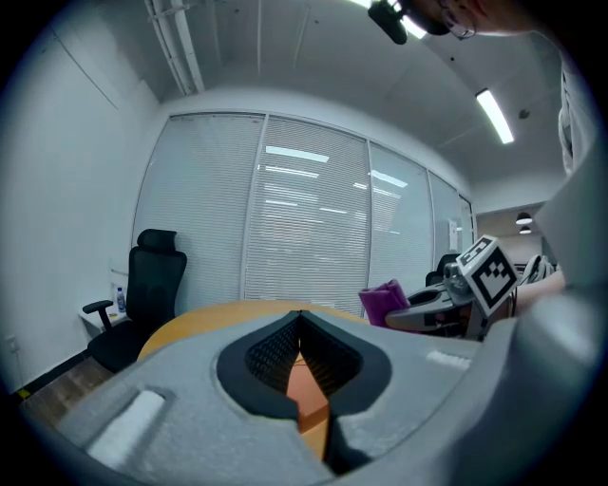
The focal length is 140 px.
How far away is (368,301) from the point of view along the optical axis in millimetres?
213

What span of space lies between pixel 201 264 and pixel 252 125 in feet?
4.468

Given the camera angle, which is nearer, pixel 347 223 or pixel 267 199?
pixel 267 199

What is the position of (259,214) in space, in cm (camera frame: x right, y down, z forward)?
(-34.6, -21.5, 112.5)

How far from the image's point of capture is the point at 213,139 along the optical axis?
1057 mm

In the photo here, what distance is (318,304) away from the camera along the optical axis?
119.6 cm

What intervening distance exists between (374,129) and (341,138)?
59.1 cm

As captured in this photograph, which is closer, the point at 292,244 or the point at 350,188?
the point at 292,244

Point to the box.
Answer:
(307,393)

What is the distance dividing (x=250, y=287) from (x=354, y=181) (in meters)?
1.372

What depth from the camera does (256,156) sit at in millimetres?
1138

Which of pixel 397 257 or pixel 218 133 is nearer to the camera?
pixel 218 133

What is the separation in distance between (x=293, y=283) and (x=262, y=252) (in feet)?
1.175

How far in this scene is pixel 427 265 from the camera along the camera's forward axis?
153.6 cm

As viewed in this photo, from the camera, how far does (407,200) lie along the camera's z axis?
59.01 inches

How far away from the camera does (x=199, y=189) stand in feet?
3.371

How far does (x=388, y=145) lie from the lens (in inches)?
57.44

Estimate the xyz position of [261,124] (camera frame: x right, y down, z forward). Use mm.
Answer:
(-401, -1143, 1161)
